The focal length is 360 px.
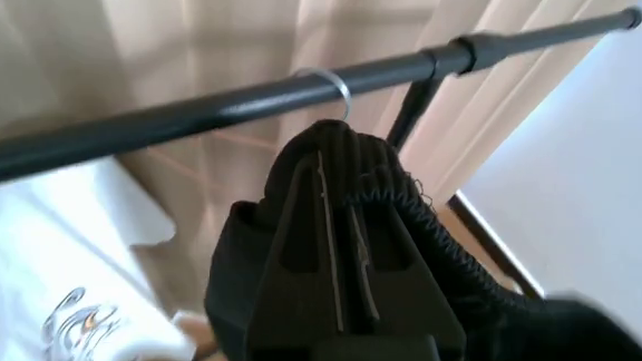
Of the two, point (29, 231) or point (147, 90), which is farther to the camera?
point (147, 90)

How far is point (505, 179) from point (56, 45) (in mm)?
1465

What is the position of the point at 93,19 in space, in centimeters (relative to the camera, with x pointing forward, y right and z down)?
(31.8, -20.6, -14.6)

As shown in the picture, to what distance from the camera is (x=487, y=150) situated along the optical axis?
4.526 feet

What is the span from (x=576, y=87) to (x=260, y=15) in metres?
1.099

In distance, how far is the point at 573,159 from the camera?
3.937ft

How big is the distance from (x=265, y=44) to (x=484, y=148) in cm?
112.2

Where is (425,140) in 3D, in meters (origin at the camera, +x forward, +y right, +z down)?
(1.006, 0.283, -0.108)

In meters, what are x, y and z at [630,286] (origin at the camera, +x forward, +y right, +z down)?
(1.186, 0.974, 0.336)

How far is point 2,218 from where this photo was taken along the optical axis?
288 mm

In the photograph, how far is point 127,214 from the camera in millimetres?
509

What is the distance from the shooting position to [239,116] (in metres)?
0.221

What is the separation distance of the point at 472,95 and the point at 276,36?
64.3 centimetres

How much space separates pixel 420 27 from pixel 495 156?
1.026m

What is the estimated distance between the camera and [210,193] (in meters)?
0.745

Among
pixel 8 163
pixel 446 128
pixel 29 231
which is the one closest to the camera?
pixel 8 163

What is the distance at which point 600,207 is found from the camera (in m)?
1.179

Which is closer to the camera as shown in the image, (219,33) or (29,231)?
(29,231)

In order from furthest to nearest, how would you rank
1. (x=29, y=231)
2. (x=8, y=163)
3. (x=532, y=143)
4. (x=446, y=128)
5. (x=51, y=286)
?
(x=532, y=143) > (x=446, y=128) > (x=51, y=286) > (x=29, y=231) > (x=8, y=163)

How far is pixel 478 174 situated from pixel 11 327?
153.7 centimetres

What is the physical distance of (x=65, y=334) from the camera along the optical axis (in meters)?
0.462

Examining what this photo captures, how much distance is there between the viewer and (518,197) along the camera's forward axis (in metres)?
1.406

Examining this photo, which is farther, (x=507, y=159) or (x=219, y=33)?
(x=507, y=159)
